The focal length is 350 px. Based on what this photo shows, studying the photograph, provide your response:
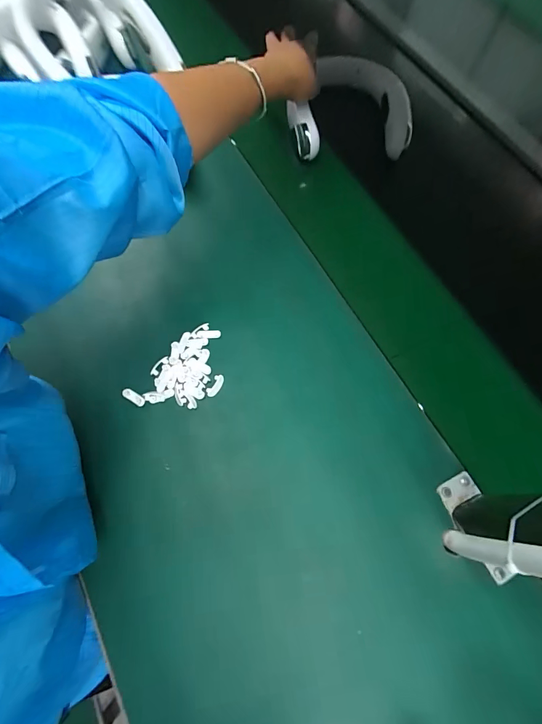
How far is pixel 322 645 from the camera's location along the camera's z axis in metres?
0.331

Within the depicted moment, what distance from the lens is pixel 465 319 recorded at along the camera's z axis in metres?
0.528

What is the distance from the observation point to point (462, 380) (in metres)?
0.554

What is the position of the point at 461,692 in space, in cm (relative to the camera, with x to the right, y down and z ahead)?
(16.9, 29.3, 30.9)

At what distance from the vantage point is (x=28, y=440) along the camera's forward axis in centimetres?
23.3

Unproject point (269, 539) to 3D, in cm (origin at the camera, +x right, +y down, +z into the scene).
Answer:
(-0.2, 19.6, 38.5)

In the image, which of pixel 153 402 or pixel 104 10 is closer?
pixel 153 402

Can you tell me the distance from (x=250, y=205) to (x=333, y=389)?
0.290m

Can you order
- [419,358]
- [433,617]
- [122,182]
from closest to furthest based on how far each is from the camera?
[122,182], [433,617], [419,358]

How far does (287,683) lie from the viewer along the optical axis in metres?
0.315

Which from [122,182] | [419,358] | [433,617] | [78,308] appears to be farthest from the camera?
[419,358]

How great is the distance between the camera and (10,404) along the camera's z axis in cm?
22.0

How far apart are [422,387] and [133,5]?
0.717 m

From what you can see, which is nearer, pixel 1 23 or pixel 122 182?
pixel 122 182

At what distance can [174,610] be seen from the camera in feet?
1.139

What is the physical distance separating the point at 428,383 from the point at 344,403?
25.2 cm

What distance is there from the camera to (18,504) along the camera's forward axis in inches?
8.43

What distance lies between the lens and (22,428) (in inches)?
9.01

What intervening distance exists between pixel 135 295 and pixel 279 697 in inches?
18.70

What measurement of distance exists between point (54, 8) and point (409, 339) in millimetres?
700

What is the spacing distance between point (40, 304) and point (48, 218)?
6.1 cm

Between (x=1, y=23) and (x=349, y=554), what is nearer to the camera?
(x=349, y=554)

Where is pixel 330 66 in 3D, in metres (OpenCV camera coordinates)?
(0.103, -0.510, 0.601)
